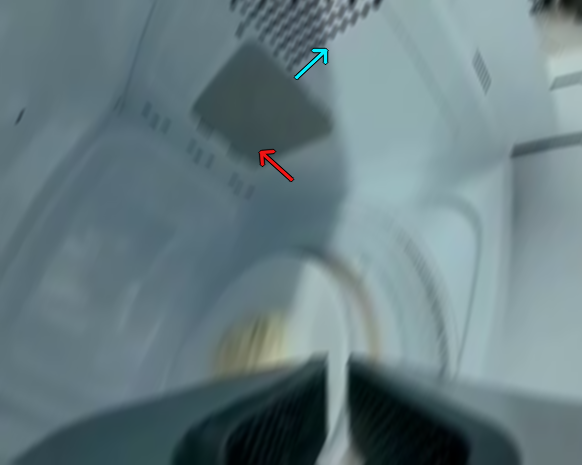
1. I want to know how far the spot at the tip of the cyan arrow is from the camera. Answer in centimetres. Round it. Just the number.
11
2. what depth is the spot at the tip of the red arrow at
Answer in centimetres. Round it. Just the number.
19
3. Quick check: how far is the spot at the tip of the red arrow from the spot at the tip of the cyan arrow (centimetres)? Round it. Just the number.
10
